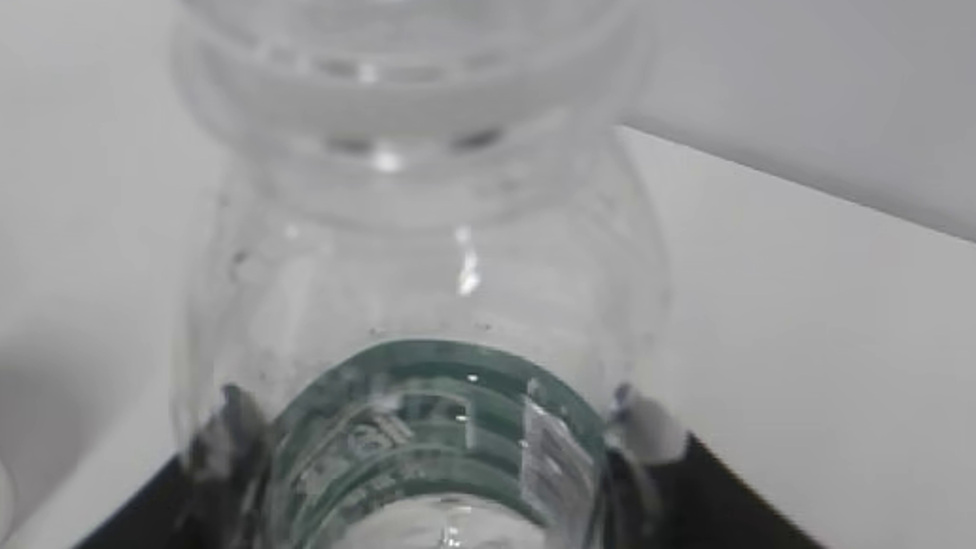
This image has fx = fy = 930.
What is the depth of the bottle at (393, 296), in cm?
40.1
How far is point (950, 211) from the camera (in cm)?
42.8
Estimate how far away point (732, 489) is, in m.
0.094
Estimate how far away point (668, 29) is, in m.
0.426
